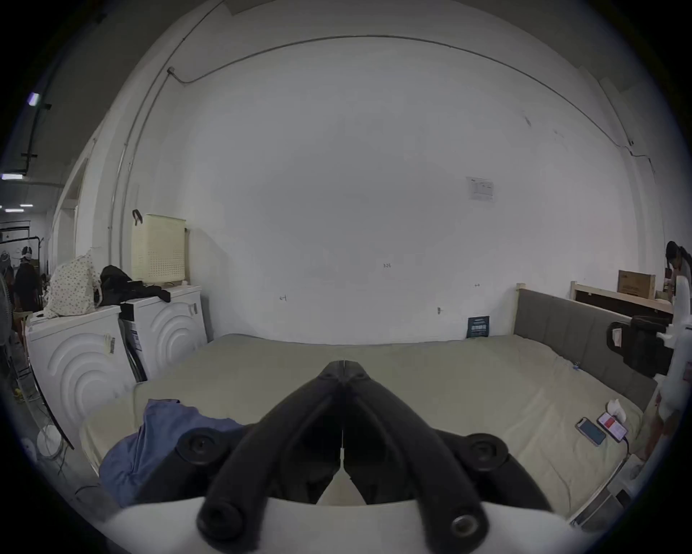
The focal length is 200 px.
> Give me the range from the camera to pixel (x=273, y=333).
1281 mm
> What is the depth value of pixel (x=262, y=151)?
1175 mm
> How far does the camera sit from pixel (x=333, y=243)?
1199 mm
> I'm wondering how far pixel (x=263, y=320) is from pixel (x=435, y=217).
1286 mm
> distance camera pixel (x=167, y=276)
1035 mm
> From this vantage point, how far off is pixel (x=464, y=220)?
1120 mm
> Could you estimate how far pixel (x=263, y=320) is from the camera?
1280 mm
